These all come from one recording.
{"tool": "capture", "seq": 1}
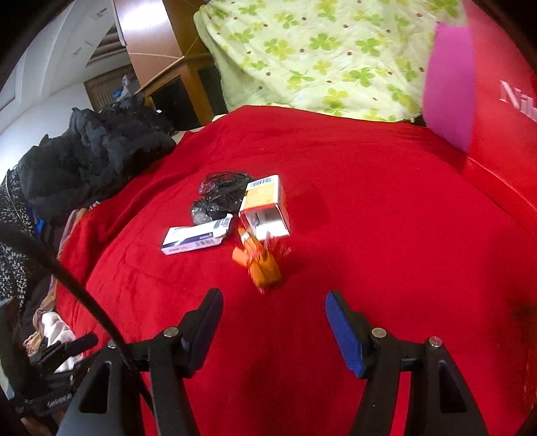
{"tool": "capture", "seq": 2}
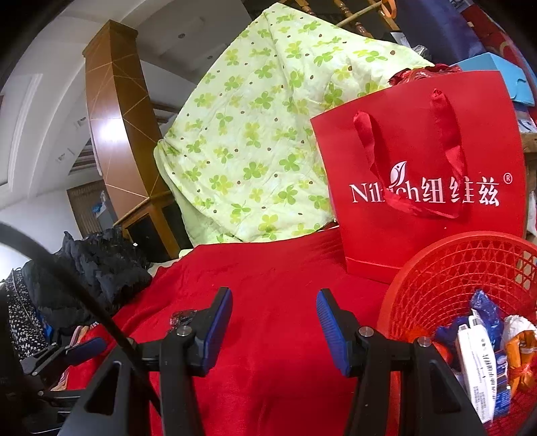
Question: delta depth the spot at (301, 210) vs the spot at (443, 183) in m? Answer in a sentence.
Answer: With the spot at (443, 183) set to zero depth, the spot at (301, 210) sits at 0.717 metres.

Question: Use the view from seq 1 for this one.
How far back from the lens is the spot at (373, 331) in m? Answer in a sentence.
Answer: The image puts the spot at (373, 331) at a depth of 0.076 metres.

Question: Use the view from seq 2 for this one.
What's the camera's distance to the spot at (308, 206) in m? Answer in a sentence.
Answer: The image puts the spot at (308, 206) at a depth of 0.910 metres.

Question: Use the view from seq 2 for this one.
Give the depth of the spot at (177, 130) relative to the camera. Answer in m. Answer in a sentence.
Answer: The range from the camera to the spot at (177, 130) is 1.065 metres.

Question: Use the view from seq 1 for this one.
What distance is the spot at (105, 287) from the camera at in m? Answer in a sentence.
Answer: The estimated depth of the spot at (105, 287) from the camera is 0.292 metres.

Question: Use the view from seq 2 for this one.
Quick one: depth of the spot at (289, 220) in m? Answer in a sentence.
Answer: The range from the camera to the spot at (289, 220) is 0.912 metres.

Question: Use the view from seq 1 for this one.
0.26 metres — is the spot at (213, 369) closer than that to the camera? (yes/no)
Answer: Yes.

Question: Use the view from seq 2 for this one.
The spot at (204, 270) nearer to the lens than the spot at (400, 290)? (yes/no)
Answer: No.

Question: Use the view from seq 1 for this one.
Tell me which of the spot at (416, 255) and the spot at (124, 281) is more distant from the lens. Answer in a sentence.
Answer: Comparing how far the spot at (416, 255) and the spot at (124, 281) are from the camera, the farther is the spot at (124, 281).

